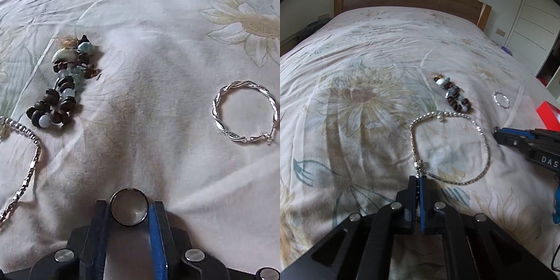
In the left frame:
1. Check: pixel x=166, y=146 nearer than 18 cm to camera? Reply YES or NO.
YES.
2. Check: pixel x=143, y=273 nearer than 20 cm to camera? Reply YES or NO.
YES.
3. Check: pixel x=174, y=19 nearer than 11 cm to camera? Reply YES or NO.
NO.
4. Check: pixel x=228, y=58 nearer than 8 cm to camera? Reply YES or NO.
NO.
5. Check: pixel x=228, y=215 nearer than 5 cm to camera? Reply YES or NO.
NO.
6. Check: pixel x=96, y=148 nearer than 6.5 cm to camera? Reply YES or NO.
NO.
